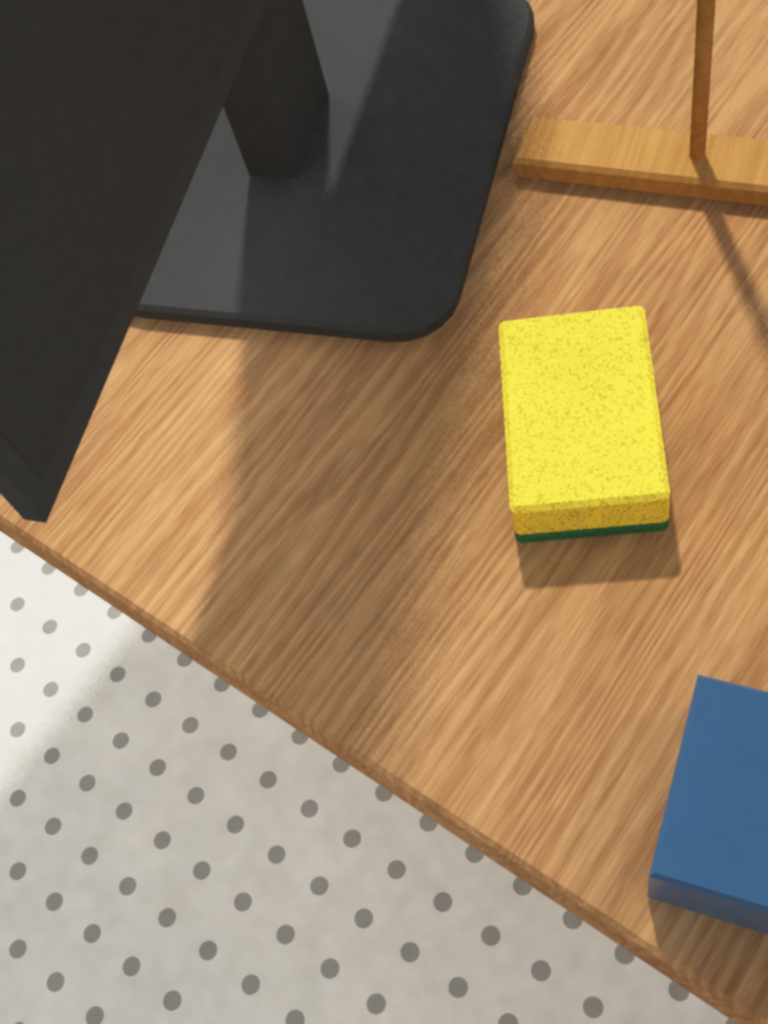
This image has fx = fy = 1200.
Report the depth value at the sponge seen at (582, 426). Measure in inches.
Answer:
17.8 in
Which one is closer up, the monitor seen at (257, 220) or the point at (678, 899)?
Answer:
The point at (678, 899)
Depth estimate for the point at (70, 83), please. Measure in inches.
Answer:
14.1 in
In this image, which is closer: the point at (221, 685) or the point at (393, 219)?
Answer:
The point at (393, 219)
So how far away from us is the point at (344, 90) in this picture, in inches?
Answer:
23.3 in
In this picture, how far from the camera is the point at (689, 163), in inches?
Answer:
20.7 in
